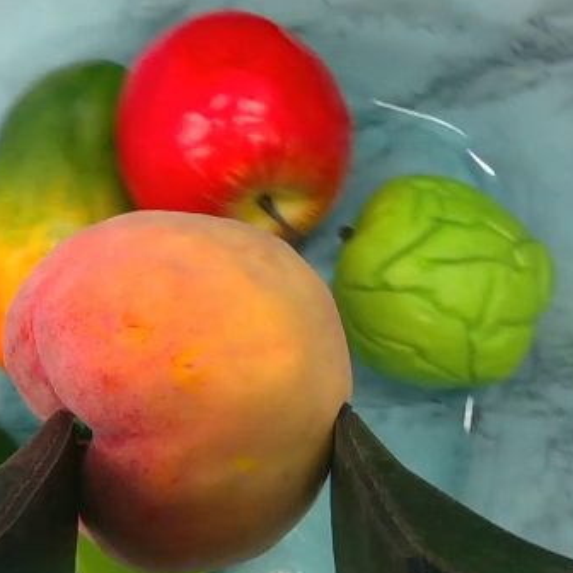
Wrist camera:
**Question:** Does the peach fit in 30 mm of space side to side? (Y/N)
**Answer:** N

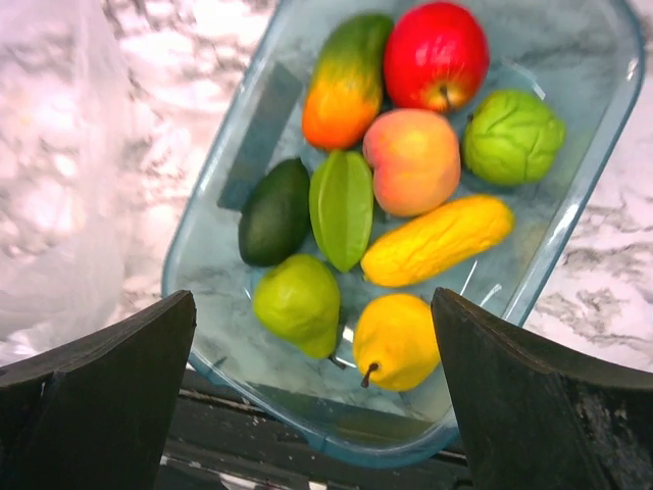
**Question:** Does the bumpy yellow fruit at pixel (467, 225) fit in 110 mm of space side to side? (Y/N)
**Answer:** Y

